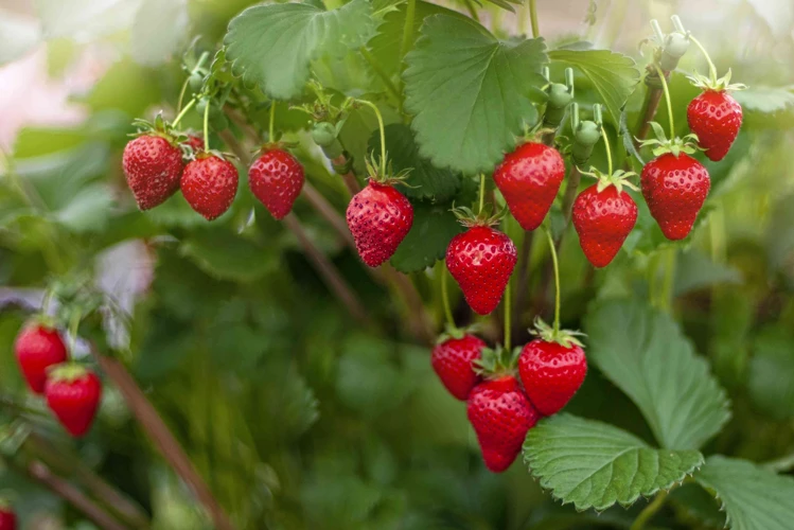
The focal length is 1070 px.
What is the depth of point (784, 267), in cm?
61.2
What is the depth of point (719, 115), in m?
0.380
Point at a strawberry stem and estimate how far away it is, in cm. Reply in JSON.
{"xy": [666, 99], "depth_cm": 39.5}
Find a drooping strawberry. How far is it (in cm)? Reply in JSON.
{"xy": [499, 410], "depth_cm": 41.2}
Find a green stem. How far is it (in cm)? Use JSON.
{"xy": [556, 279], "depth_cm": 40.9}
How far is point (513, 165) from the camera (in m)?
0.368
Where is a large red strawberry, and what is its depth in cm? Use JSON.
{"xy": [604, 217], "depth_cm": 37.5}
